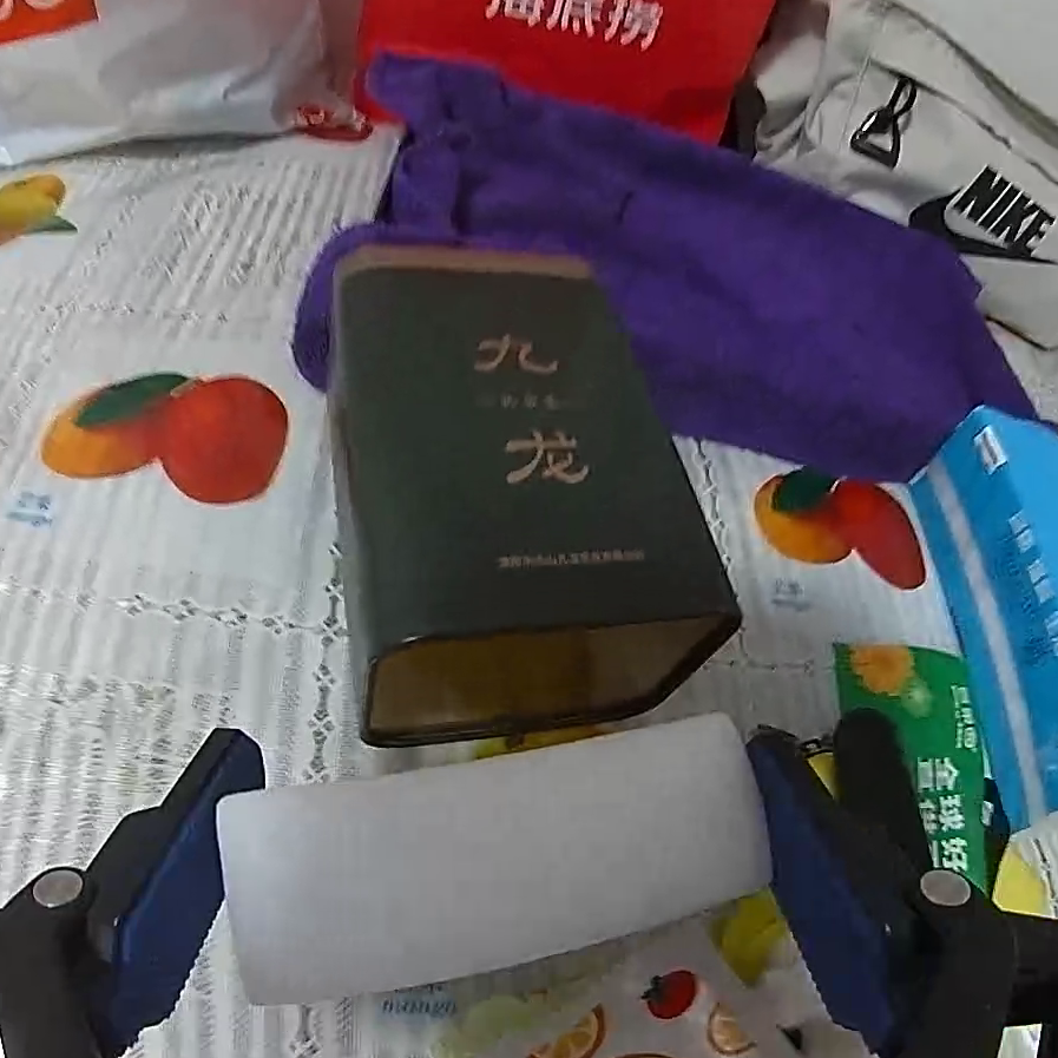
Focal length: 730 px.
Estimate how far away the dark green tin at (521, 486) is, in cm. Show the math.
Real size ≈ 7.7 cm
Edge pixels: (343, 503), (686, 472)
Size in pixels = sqrt((686 - 343)^2 + (503 - 472)^2) = 344 px
Distance = focal length * real size / size in pixels = 730 * 7.7 / 344 = 16.3 cm
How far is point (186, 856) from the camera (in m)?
0.076
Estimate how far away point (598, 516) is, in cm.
15.0
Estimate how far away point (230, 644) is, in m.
0.182
